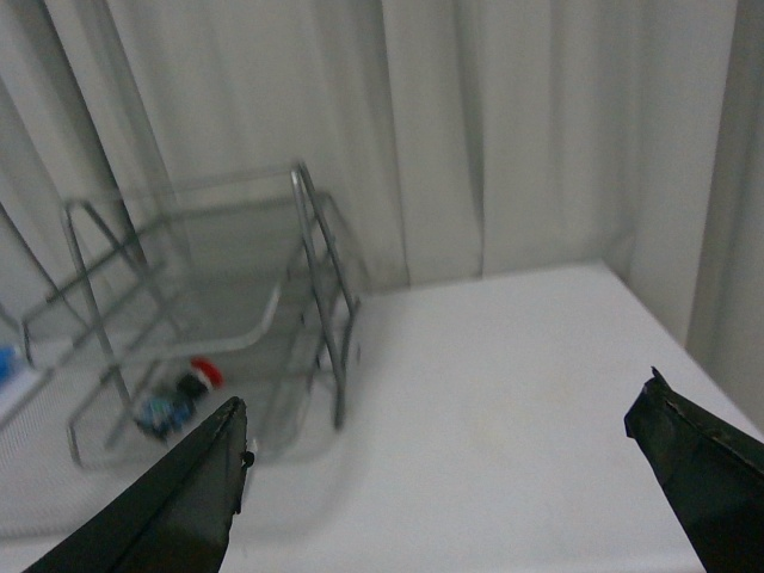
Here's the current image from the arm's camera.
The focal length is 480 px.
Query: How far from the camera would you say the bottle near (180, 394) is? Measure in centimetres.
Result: Around 43.3 centimeters.
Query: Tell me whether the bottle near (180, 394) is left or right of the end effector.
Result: From what I can see, left.
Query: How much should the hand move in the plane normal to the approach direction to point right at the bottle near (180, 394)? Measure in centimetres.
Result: It's 19.3 centimeters to the left and 22.8 centimeters down in the gripper's frame.
